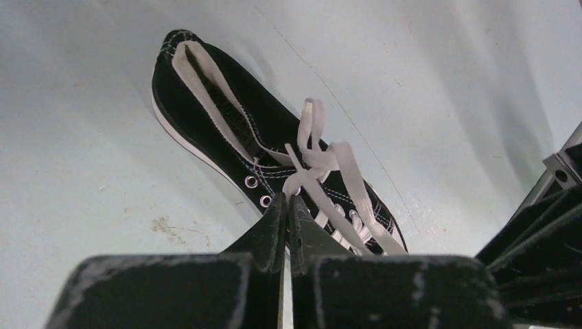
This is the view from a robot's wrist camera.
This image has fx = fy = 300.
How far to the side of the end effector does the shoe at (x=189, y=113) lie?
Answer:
left by 5.4 centimeters
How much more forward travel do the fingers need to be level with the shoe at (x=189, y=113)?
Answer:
4.3 centimeters
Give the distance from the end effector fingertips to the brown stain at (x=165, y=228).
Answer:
10.0 centimeters
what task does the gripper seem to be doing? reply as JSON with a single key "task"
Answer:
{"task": "handling the laces of a shoe"}
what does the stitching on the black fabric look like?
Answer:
It is a light-coloured line of stitches that stands out against the black fabric.
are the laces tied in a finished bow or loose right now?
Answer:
loose, not a finished bow
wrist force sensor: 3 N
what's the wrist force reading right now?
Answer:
3 N
